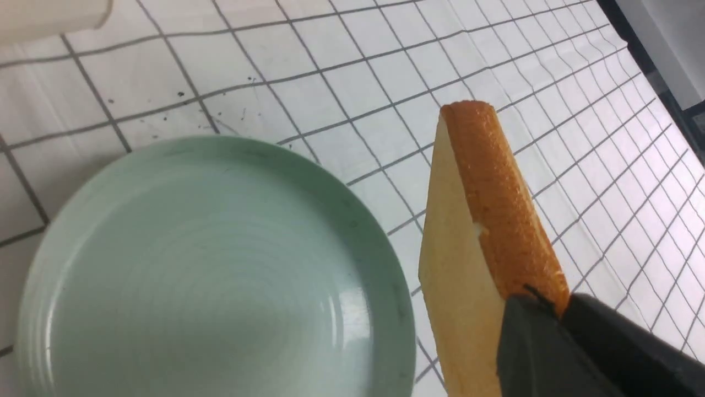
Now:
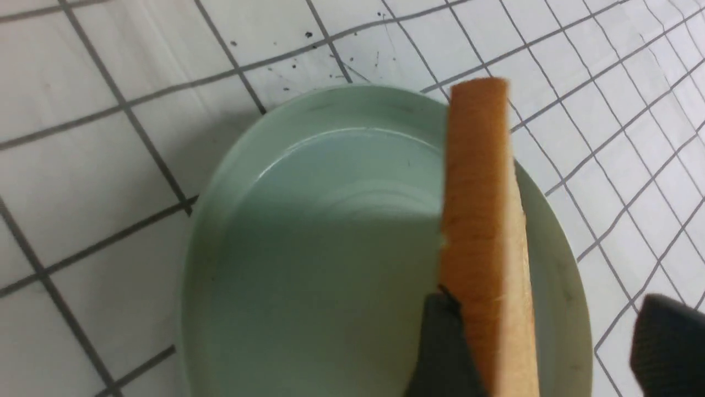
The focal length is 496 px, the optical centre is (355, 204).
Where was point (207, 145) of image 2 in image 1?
[76, 181]
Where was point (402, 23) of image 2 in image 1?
[271, 85]
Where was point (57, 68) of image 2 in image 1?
out of view
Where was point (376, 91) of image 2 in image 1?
[234, 140]
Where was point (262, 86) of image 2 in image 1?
[133, 134]
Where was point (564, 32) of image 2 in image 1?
[431, 93]
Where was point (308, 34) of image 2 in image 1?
[180, 94]
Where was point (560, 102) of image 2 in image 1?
[421, 152]
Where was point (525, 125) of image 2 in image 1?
[383, 171]
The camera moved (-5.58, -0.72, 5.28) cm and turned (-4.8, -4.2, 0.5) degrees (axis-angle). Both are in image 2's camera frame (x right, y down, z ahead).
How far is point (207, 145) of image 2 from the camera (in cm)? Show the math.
In image 1: (76, 181)
Lens distortion: small
With the camera's turn undone = (76, 181) rotated by (4.8, 4.2, -0.5) degrees = (120, 143)
Parallax in x = 120 - 207 = -87 px
Pixels from centre = 120 - 355 = -235 px
Depth = (focal length * move right - pixels from centre * move ahead) / parallax = (496 * (-5.58) - (-235) * 5.28) / (-87) = (-2767.68 - (-1240.8)) / (-87) = -1526.88 / (-87) = 17.6 cm
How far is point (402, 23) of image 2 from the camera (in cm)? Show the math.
In image 1: (271, 85)
Lens distortion: small
With the camera's turn undone = (271, 85) rotated by (4.8, 4.2, -0.5) degrees = (305, 42)
Parallax in x = 305 - 402 = -97 px
Pixels from centre = 305 - 355 = -50 px
Depth = (focal length * move right - pixels from centre * move ahead) / parallax = (496 * (-5.58) - (-50) * 5.28) / (-97) = (-2767.68 - (-264)) / (-97) = -2503.68 / (-97) = 25.8 cm
